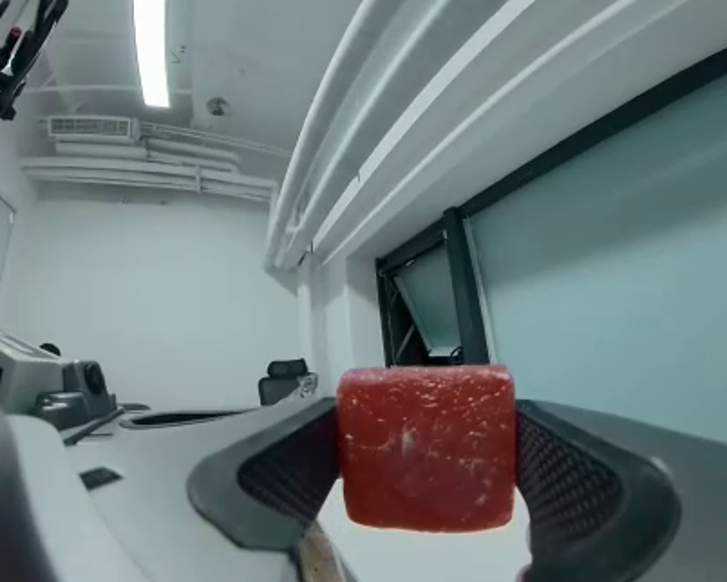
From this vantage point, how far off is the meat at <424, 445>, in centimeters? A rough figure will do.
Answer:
It's about 9 centimeters away.
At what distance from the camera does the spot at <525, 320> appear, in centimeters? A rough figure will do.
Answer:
Its depth is about 106 centimeters.
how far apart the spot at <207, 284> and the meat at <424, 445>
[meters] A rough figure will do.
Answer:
Close to 2.96 meters.
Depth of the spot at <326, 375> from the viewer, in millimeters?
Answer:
It's about 2512 millimeters away.
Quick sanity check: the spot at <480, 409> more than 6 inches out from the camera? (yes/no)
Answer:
no
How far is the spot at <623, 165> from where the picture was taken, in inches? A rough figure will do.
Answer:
The camera is 25 inches from the spot at <623, 165>.
